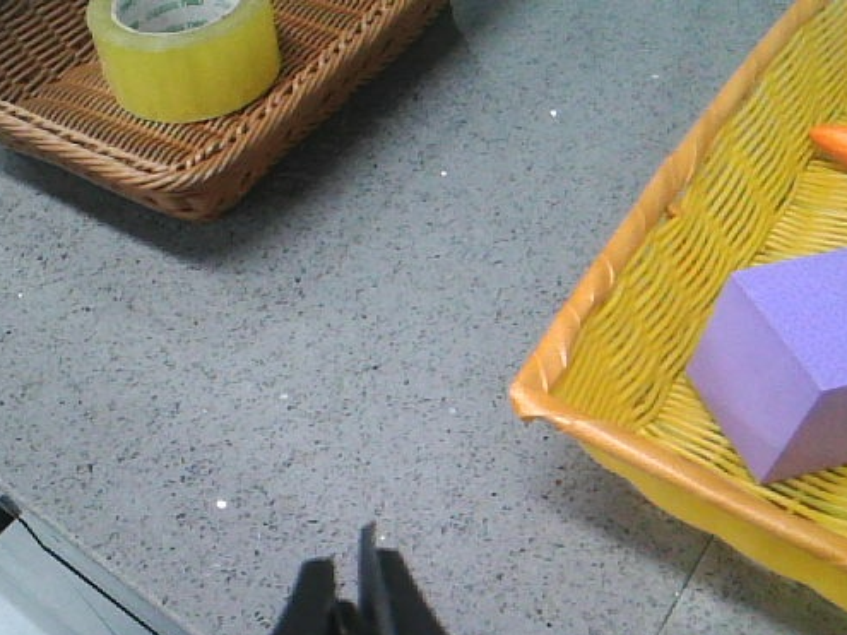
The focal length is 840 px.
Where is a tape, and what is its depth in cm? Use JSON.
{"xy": [182, 60], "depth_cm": 48.4}
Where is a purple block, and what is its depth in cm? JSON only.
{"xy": [791, 367], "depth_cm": 29.8}
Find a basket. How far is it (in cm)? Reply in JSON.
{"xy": [745, 195], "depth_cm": 41.2}
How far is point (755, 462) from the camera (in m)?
0.33
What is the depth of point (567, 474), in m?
0.36
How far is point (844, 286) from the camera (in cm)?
31.4
